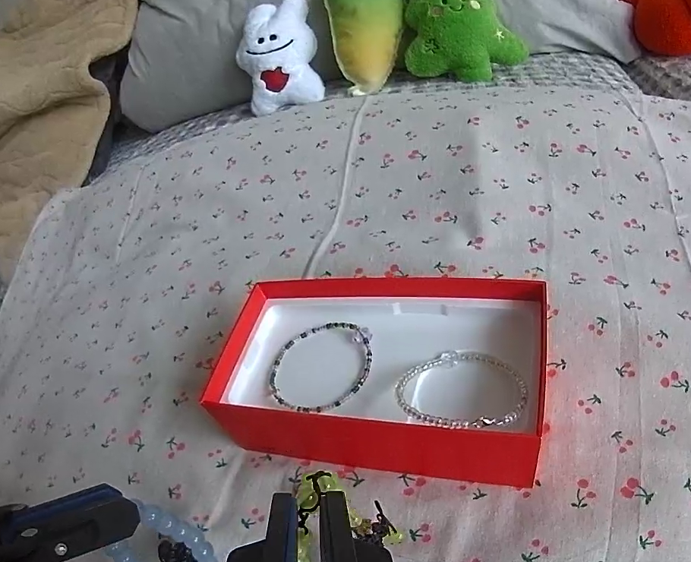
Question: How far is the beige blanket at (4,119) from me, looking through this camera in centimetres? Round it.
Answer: 73 cm.

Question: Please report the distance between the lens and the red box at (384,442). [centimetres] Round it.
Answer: 21 cm.

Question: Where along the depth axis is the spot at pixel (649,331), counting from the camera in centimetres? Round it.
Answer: 24 cm.

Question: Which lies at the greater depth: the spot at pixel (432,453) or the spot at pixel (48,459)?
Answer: The spot at pixel (48,459).

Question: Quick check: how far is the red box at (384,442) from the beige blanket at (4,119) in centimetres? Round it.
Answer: 97 cm.

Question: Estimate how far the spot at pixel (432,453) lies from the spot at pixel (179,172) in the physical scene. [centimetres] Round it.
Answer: 47 cm.

